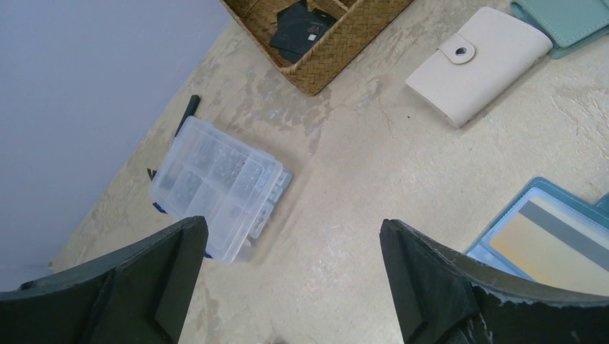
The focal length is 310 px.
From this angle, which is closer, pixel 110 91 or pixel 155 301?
pixel 155 301

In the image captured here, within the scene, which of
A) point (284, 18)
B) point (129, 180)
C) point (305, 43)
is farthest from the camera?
point (129, 180)

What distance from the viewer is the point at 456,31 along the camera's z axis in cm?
33.6

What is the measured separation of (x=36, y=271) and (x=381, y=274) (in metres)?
0.714

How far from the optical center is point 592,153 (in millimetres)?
247

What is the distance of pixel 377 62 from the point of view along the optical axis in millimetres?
375

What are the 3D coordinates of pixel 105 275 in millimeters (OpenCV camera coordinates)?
(-51, 26, 77)

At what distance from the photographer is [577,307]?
0.138 feet

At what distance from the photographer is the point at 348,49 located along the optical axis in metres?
0.372

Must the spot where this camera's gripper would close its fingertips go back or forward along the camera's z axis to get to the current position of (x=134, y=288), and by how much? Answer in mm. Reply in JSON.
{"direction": "back", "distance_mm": 62}

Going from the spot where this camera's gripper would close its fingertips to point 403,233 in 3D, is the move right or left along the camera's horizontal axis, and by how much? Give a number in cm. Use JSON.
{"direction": "right", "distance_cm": 4.3}

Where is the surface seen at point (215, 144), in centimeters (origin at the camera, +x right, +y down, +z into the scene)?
(-12.6, -3.9, 41.8)

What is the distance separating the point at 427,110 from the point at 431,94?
1.08 inches

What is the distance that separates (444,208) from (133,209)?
0.504m

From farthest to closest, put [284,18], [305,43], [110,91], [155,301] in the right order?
1. [110,91]
2. [284,18]
3. [305,43]
4. [155,301]

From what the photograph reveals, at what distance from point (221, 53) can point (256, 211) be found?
332 mm

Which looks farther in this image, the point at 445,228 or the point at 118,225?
the point at 118,225

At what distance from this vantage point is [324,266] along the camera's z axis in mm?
333

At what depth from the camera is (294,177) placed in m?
0.387

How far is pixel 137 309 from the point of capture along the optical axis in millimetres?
88

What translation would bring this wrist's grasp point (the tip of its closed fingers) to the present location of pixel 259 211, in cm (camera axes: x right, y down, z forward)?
(-4.8, 1.9, 20.6)

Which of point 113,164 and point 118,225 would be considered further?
point 113,164

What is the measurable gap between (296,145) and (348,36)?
5.70 inches

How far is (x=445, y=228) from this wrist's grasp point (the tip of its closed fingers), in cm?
19.3

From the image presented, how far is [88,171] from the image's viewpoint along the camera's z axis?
58.0 centimetres

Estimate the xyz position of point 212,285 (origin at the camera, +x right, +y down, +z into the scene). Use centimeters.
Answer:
(-12.5, 14.7, 40.2)

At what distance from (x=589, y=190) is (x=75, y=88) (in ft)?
2.152
